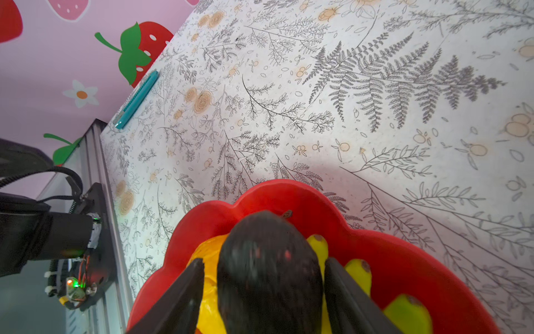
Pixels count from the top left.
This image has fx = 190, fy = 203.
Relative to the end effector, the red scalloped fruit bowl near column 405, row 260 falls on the right.
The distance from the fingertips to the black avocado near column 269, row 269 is 1.7 cm.
